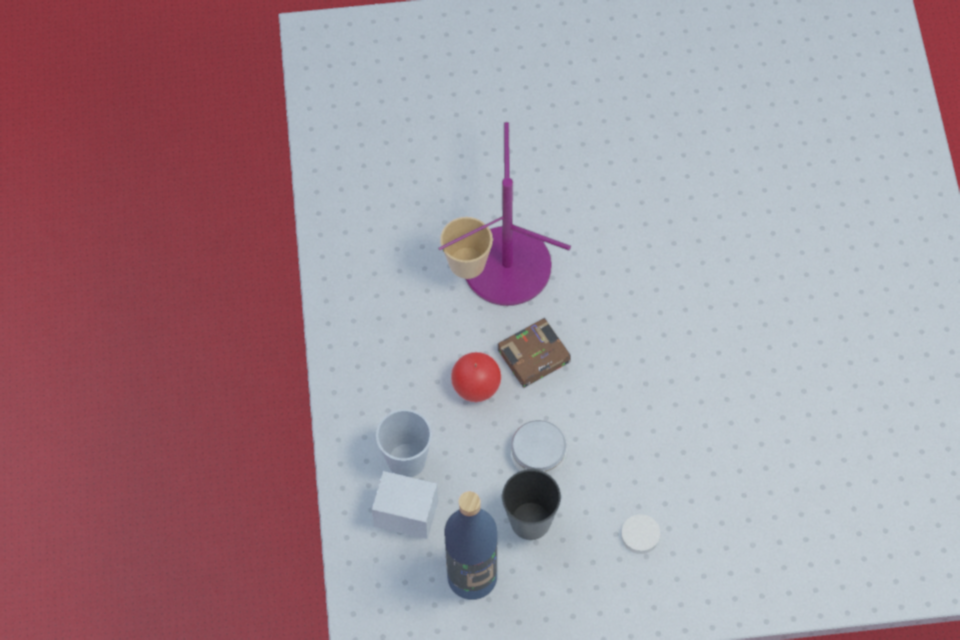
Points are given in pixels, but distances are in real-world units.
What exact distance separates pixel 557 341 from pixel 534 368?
5.9 cm

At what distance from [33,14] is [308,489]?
133.0cm

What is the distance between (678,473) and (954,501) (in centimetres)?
42.1

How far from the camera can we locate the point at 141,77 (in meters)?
4.727

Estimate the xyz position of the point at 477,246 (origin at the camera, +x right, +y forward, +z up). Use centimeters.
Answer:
(-0.4, 334.3, 11.5)

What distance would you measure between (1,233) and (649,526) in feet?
6.269

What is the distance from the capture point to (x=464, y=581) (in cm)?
311.8

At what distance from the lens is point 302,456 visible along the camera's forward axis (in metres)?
4.314

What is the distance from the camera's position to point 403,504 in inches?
125.19

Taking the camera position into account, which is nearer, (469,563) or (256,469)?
(469,563)

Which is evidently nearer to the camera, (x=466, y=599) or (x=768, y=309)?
(x=466, y=599)

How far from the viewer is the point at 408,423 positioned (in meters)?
3.247

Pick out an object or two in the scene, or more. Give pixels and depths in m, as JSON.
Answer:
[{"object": "can", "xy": [538, 447], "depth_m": 3.260}, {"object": "cap", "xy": [640, 534], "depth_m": 3.214}]

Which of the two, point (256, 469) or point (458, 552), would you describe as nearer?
point (458, 552)

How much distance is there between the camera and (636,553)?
10.554ft

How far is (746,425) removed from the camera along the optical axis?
3.311m

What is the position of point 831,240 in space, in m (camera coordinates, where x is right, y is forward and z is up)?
(0.569, 3.456, 0.129)

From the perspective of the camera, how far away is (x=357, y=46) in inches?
143.07
